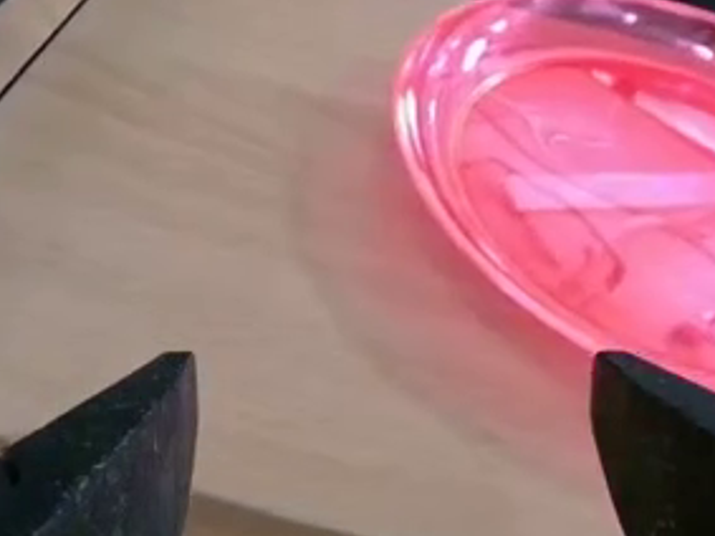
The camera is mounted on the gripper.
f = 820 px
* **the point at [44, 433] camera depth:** 3.1 in
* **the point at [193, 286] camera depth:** 6.7 in
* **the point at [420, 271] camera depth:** 7.2 in
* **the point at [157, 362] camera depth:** 3.9 in
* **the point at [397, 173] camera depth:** 8.0 in
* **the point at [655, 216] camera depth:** 8.1 in
